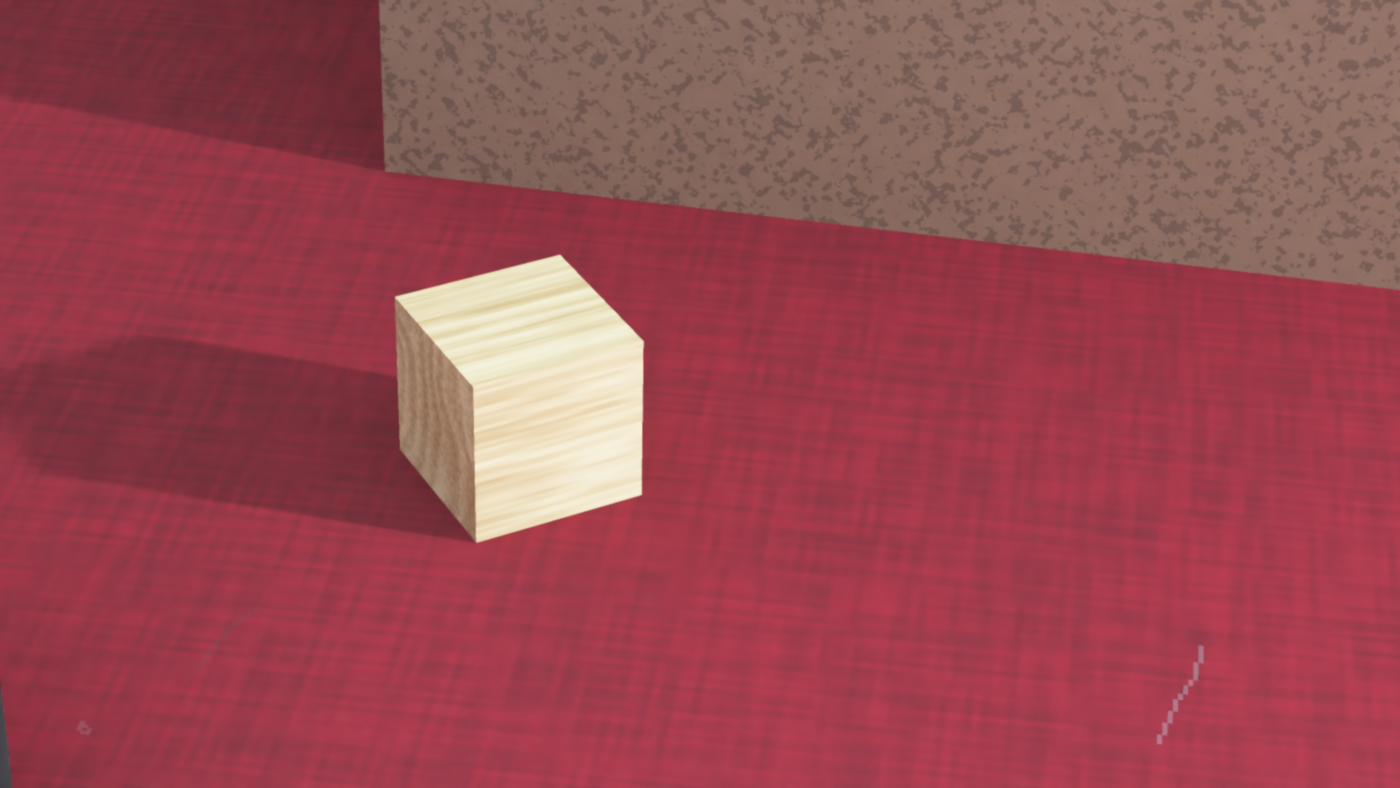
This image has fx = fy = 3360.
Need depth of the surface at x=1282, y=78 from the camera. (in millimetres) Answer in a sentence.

From the look of it, the surface at x=1282, y=78 is 515 mm from the camera.

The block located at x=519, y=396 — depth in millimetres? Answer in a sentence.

The block located at x=519, y=396 lies at roughly 459 mm from the camera.

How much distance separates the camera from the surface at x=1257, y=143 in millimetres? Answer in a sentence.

From the viewpoint of this photo, the surface at x=1257, y=143 is 522 mm away.

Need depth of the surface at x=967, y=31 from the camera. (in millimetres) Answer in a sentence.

Seen from the camera, the surface at x=967, y=31 lies at a depth of 521 mm.

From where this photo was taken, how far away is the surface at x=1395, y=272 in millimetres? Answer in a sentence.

The surface at x=1395, y=272 has a depth from the camera of 529 mm.

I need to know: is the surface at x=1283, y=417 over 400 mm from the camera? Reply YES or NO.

YES

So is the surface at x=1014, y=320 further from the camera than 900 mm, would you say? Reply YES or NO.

NO

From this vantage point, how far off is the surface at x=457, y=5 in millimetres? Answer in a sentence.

The estimated depth of the surface at x=457, y=5 from the camera is 536 mm.

